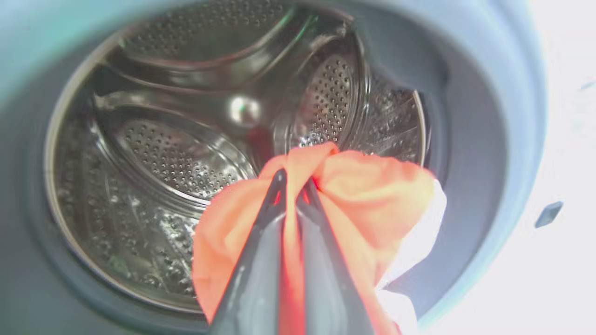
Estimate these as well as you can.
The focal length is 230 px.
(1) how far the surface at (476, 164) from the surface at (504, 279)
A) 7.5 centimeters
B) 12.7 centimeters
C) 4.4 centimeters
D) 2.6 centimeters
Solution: B)
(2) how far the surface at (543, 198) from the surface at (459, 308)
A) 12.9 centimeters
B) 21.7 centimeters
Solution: A)
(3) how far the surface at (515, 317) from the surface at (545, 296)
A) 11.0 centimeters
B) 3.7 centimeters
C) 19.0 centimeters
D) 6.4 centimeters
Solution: B)
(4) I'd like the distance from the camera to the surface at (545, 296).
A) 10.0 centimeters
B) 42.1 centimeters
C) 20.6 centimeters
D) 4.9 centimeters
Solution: C)
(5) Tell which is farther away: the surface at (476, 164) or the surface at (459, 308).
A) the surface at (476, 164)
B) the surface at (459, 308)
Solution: B)
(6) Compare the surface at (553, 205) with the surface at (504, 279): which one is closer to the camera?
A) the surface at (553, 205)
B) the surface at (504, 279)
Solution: A)
